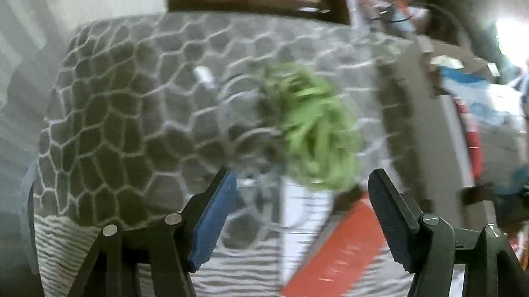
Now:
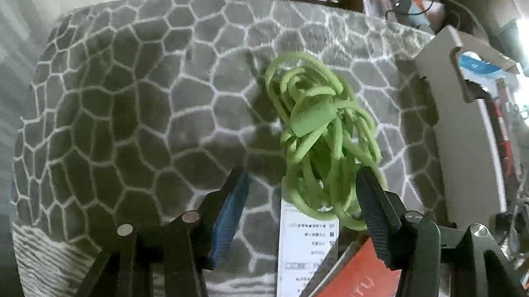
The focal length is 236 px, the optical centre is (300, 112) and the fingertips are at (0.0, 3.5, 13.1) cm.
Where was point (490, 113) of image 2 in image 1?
[455, 109]
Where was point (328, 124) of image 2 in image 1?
[317, 118]
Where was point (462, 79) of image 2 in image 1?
[429, 81]
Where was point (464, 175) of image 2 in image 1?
[436, 160]
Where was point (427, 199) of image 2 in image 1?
[405, 179]
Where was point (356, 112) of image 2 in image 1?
[341, 109]
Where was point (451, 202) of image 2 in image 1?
[427, 183]
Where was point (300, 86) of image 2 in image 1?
[292, 88]
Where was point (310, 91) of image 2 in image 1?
[300, 92]
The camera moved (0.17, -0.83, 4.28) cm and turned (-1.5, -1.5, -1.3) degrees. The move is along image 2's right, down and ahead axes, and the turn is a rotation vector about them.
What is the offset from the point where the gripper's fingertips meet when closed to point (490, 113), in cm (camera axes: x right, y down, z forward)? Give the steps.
Same point in image 1: (455, 109)
Lens distortion: too large to triangulate
Estimated depth ≈ 14.9 cm
Right of the camera ≈ 15.7 cm
Down from the camera ≈ 0.1 cm
From the fingertips = (right, down, depth) − fingertips = (15.7, 0.1, 14.9) − (0.0, 3.5, 13.1) = (15.7, -3.4, 1.8) cm
If I closed now, would that point be between the fingertips? no
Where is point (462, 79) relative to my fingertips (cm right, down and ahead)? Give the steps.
Same point in image 1: (429, 81)
Lens distortion: too large to triangulate
Estimated depth ≈ 16.8 cm
Right of the camera ≈ 14.0 cm
Down from the camera ≈ -2.8 cm
From the fingertips = (right, down, depth) − fingertips = (14.0, -2.8, 16.8) − (0.0, 3.5, 13.1) = (14.0, -6.3, 3.7) cm
If I closed now, would that point be between the fingertips? no
